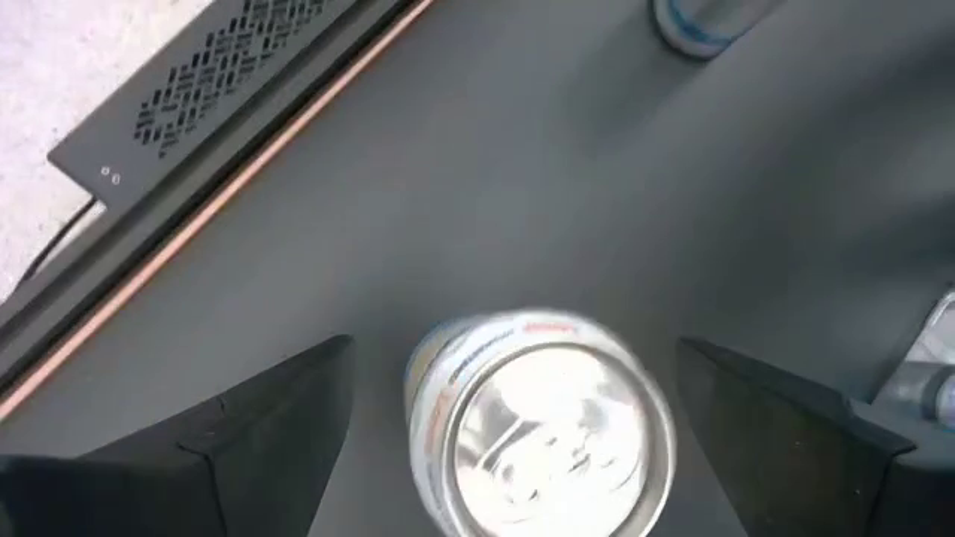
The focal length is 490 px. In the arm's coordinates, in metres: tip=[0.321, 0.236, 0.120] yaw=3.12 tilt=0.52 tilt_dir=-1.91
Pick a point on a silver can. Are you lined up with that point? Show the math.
Silver can: at (542, 434)
Going straight down, the gripper lands at: (526, 357)
Error right in the picture ≈ 0.004 m
Error up in the picture ≈ -0.017 m
Picture right, in the arm's axes = (cos(yaw), sin(yaw)) = (cos(3.12), sin(3.12)) = (-1.000, 0.022)
Picture up, in the arm's axes = (-sin(yaw), cos(yaw)) = (-0.022, -1.000)
Move = error right × picture right + error up × picture up = 0.004 × (-1.000, 0.022) + (-0.017) × (-0.022, -1.000) = (-0.004, 0.017) m
Goal = tip + move = (0.321, 0.236) + (-0.004, 0.017) = (0.317, 0.253) m
Length of the move = √((-0.004)² + 0.017²) = 0.017 m
Lined up (within 0.02 m)? 0.017 < 0.02, so yes
